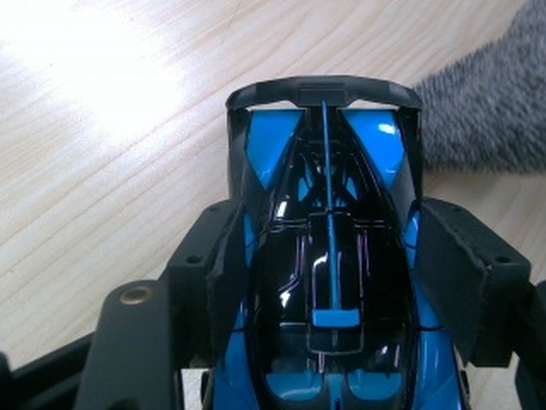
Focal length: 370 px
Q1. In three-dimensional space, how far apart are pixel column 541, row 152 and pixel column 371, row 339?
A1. roughly 9.2 cm

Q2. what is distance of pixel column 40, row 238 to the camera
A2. Roughly 14.7 cm from the viewpoint.

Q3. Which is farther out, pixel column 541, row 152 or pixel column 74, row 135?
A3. That's pixel column 74, row 135.

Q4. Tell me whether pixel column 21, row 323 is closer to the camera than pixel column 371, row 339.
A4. no

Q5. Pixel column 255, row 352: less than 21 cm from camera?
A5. yes

